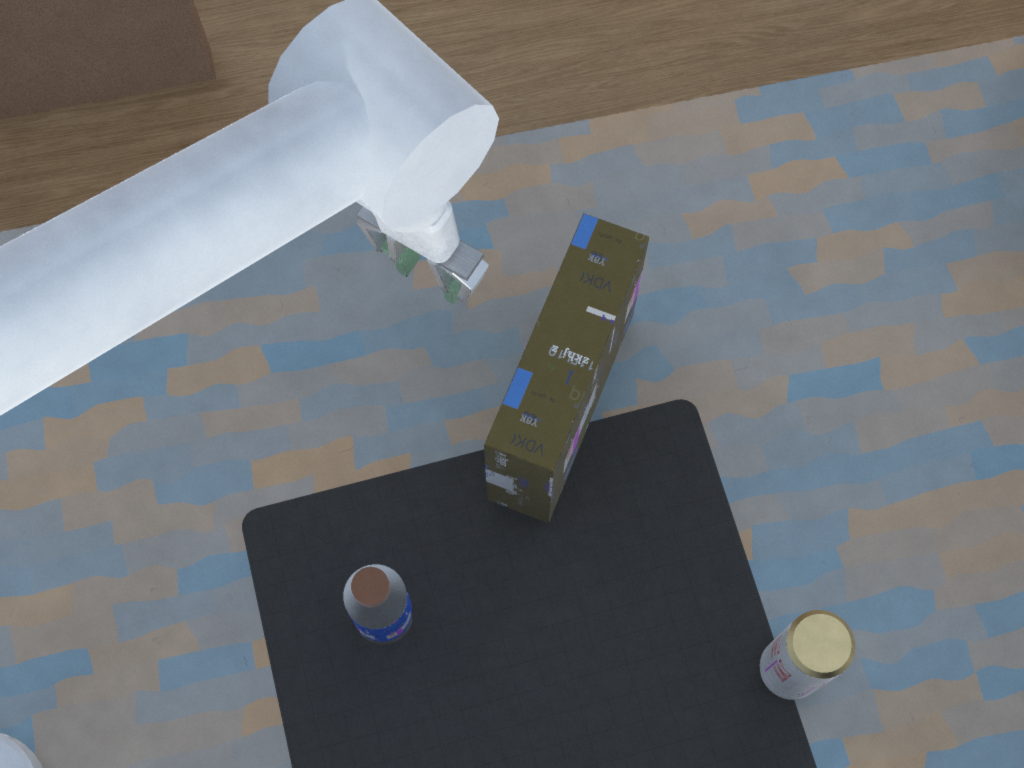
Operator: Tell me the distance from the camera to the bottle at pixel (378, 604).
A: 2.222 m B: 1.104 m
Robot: B
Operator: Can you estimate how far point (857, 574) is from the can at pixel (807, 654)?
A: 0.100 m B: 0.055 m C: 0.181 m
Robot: C
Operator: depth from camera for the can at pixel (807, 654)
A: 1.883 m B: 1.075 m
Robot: B
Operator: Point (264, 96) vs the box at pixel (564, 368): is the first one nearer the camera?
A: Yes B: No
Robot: B
